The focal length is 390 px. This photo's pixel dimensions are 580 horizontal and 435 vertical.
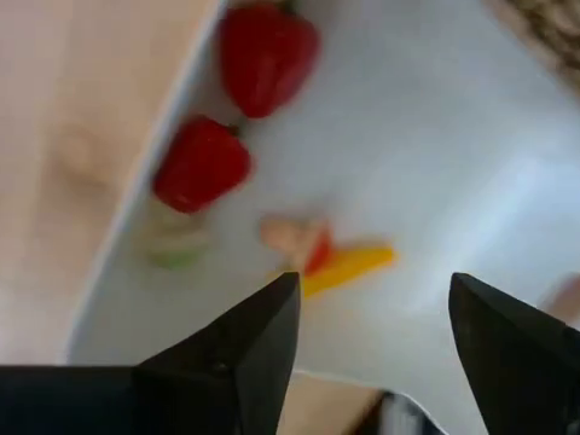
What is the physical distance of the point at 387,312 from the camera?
0.24 meters

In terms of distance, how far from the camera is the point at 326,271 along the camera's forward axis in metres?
0.21

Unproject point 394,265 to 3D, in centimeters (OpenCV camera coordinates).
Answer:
(6.0, 2.8, 22.1)

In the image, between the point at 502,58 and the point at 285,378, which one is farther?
the point at 502,58

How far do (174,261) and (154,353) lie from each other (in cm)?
6.4

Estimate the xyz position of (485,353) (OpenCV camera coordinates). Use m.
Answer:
(0.038, 0.026, 0.072)

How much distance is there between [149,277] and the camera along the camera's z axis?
19.2 cm

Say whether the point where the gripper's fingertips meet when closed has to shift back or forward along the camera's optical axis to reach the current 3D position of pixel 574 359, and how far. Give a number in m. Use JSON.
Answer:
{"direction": "back", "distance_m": 0.052}

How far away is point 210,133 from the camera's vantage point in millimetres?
138

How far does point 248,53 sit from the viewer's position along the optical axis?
127 mm

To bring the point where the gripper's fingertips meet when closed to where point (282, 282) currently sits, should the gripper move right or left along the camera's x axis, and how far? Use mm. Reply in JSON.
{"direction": "left", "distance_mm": 22}

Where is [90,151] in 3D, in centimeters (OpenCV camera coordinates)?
(-7.5, -2.5, 15.6)

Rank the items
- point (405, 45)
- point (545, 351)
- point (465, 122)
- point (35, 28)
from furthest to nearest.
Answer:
1. point (465, 122)
2. point (405, 45)
3. point (35, 28)
4. point (545, 351)

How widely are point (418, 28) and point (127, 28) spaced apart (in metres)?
0.11

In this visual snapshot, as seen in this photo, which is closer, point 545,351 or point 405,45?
point 545,351

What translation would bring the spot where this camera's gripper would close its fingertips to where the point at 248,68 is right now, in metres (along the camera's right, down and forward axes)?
(-0.034, -0.069, 0.021)

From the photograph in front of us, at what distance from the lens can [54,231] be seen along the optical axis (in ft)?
0.56

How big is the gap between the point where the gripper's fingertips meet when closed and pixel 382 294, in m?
0.13

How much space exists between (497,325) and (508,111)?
0.15 meters

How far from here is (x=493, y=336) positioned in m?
0.07

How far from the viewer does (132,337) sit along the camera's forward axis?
0.689 ft

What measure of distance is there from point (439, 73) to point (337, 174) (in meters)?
0.06

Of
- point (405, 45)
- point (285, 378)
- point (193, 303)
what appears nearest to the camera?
point (285, 378)

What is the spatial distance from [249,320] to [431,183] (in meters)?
0.15

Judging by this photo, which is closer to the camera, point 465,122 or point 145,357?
point 465,122

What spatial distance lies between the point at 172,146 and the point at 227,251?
6.9 centimetres

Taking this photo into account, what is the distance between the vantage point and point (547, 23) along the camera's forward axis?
15.8 centimetres
